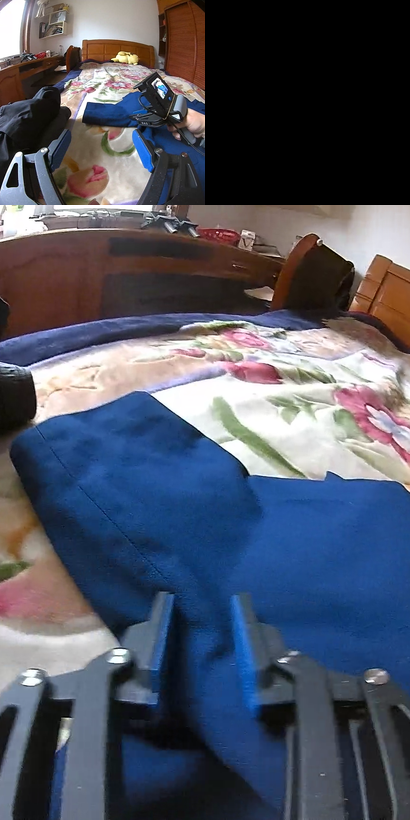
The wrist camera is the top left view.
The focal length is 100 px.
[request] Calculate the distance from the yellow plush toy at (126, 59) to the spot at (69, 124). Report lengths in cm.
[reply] It comes to 147.7 cm.
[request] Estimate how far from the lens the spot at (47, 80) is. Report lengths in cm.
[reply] Depth: 110.7 cm.
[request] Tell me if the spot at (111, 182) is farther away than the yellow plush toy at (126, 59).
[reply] No.
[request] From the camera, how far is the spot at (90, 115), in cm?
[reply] It's roughly 29.8 cm from the lens.
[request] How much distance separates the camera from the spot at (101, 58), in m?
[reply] 1.649 m.
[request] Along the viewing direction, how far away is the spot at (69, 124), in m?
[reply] Roughly 0.299 m from the viewpoint.
